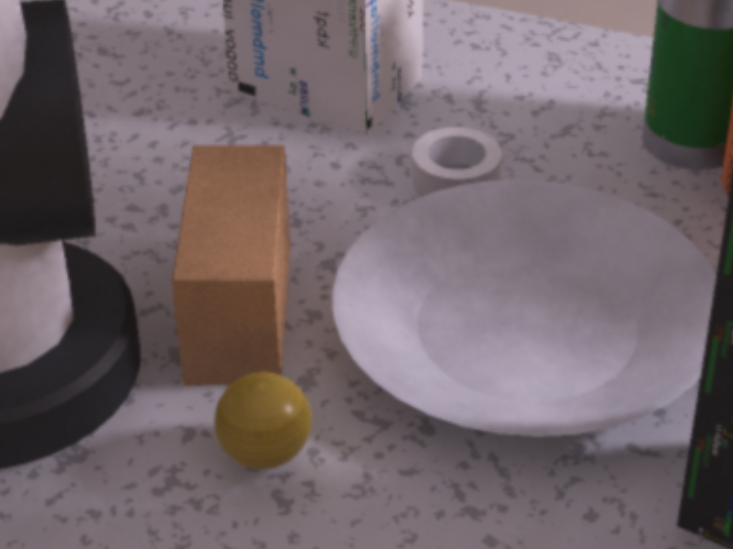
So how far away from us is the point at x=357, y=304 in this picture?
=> It's 789 mm away.
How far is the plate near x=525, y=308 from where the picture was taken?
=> The depth is 807 mm.
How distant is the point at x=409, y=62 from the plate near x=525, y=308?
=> 210 mm
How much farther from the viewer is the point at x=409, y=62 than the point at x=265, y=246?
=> Depth difference is 203 mm.
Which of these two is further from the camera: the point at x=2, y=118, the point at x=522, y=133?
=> That's the point at x=522, y=133.
